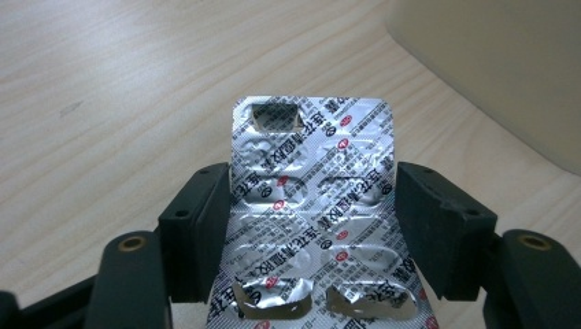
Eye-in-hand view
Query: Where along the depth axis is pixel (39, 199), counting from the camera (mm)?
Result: 119
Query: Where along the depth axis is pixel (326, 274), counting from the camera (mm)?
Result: 71
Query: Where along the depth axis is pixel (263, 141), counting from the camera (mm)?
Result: 88
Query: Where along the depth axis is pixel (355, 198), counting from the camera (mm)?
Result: 86
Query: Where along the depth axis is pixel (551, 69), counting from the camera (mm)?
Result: 111
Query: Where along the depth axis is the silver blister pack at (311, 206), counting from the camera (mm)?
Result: 86
